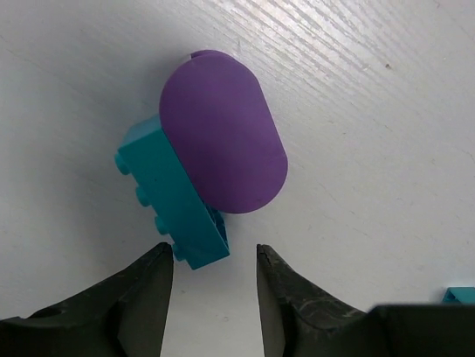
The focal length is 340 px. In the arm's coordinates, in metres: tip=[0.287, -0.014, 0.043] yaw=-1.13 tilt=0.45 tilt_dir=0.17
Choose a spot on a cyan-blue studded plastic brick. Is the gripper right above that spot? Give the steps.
Cyan-blue studded plastic brick: at (171, 206)
Spot straight below the gripper: (212, 248)
Gap right in the image ≈ -0.016 m
Gap up in the image ≈ 0.022 m
Image right, in the arm's axes = (cos(yaw), sin(yaw)) = (cos(-1.13), sin(-1.13)) = (0.427, -0.904)
Image up, in the arm's axes = (-sin(yaw), cos(yaw)) = (0.904, 0.427)
Move = gap right × image right + gap up × image up = -0.016 × (0.427, -0.904) + 0.022 × (0.904, 0.427) = (0.013, 0.024) m
Goal = tip + move = (0.287, -0.014) + (0.013, 0.024) = (0.300, 0.010) m
Distance to move = √(0.013² + 0.024²) = 0.027 m
Lined up (within 0.02 m)? 0.027 ≥ 0.02, so no
